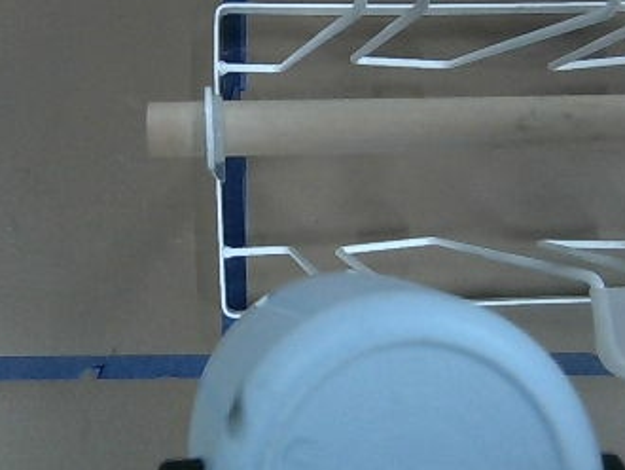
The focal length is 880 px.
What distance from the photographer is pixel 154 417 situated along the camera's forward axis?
0.382 meters

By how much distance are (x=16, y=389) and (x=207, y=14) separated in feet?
0.589

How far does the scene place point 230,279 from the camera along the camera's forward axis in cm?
38.1

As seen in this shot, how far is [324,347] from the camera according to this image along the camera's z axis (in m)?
0.141

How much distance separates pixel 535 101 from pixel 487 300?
0.602 ft

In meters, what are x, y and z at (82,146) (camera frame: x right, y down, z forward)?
(-0.098, -0.038, 0.377)

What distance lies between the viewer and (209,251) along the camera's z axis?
0.382 m

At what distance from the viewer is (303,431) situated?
0.139 metres

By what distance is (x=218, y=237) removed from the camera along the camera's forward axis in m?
0.375

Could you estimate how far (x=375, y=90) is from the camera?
383 mm

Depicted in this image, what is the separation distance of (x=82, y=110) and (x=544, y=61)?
204 millimetres

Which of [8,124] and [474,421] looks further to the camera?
[8,124]

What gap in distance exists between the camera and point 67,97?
1.233ft

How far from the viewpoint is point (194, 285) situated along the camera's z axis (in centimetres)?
38.2

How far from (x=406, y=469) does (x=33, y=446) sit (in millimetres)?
280

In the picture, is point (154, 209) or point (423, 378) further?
point (154, 209)

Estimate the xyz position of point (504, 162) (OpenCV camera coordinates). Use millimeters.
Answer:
(85, -32, 388)

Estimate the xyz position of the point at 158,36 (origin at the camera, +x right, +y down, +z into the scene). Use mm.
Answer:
(-67, -86, 377)

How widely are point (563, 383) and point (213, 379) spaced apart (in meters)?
0.066

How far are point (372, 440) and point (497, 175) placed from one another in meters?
0.266

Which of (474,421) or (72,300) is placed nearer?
(474,421)
